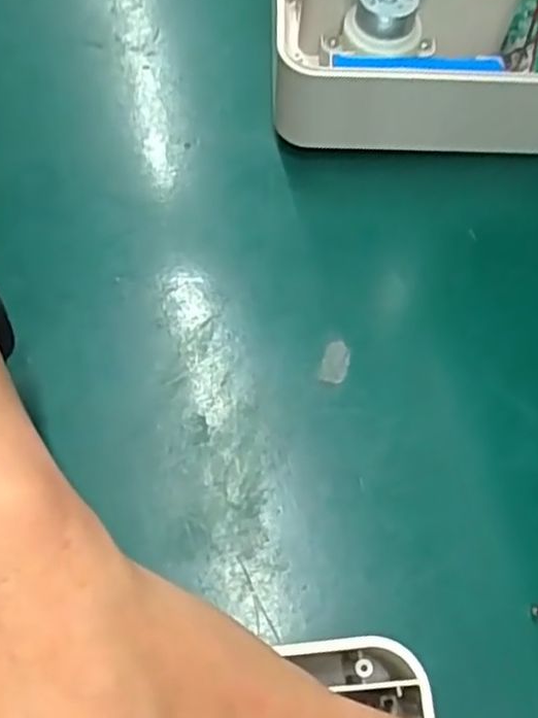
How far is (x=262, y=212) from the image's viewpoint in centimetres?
29.2

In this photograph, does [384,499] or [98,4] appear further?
[98,4]

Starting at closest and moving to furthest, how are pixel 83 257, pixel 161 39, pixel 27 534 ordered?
1. pixel 27 534
2. pixel 83 257
3. pixel 161 39

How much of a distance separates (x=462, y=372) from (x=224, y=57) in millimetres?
182

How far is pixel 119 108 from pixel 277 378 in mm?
142

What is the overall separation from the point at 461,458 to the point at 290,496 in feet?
0.204

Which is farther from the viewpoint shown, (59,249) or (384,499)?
(59,249)

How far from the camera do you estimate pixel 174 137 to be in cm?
30.8

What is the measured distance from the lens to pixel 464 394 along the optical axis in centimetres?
25.9

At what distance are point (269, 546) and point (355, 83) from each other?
17.0 centimetres

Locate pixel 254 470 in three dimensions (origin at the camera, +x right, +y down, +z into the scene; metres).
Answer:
(-0.005, 0.039, 0.245)

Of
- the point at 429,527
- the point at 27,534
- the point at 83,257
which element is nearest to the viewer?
the point at 27,534

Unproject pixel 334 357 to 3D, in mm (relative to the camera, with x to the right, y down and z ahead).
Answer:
(24, 0, 264)

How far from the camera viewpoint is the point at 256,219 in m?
0.291

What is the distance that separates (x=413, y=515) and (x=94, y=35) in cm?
25.4

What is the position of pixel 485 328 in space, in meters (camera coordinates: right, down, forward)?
(0.083, -0.012, 0.272)

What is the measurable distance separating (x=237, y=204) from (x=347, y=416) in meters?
0.101

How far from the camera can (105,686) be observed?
138 mm

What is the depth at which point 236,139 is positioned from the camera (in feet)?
1.007

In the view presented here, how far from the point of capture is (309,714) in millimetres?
152

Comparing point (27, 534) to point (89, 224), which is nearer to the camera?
point (27, 534)

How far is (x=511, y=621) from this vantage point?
8.76 inches

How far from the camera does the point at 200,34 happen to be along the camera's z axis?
0.340 m
